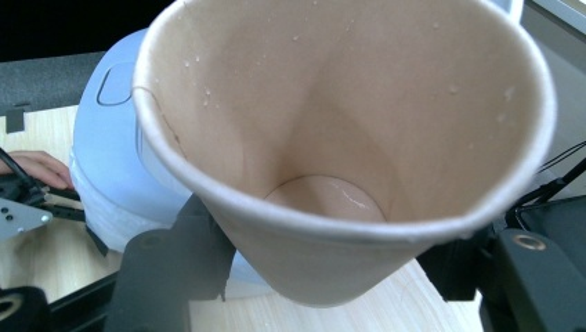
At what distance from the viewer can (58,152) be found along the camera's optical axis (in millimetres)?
424

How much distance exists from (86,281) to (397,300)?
1.257ft

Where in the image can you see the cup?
(332, 139)

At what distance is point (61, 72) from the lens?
50.94 inches

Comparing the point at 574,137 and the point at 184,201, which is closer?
the point at 184,201

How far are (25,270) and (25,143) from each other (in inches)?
7.46

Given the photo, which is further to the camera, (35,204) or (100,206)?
(35,204)

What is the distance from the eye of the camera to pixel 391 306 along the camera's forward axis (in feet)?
1.290

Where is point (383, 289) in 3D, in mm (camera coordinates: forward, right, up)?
(404, 123, -167)

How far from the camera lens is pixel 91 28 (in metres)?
1.228

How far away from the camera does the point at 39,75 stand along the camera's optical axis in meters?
1.264

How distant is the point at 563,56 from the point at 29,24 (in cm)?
198.0

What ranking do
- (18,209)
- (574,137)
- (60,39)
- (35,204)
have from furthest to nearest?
1. (60,39)
2. (574,137)
3. (35,204)
4. (18,209)

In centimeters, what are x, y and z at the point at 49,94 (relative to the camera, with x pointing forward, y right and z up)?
(122.2, -99.9, 29.1)

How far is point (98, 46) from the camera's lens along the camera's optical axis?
1.304m

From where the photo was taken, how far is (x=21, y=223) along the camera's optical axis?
0.263 metres

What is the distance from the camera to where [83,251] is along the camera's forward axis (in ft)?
1.179
